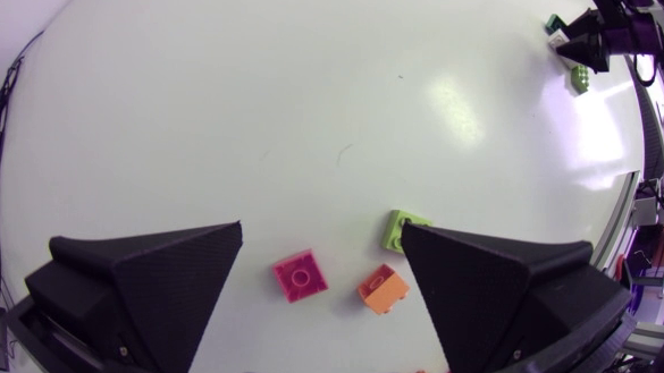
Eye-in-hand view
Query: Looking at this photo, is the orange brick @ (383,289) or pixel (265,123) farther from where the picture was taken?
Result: Pixel (265,123).
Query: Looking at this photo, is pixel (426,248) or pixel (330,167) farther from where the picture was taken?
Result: Pixel (330,167).
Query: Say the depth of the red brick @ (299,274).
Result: Approximately 0.185 m.
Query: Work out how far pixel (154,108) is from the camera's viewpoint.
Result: Approximately 0.203 m.
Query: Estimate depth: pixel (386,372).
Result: Approximately 0.199 m.
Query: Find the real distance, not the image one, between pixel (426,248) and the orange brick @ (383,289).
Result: Approximately 0.094 m.
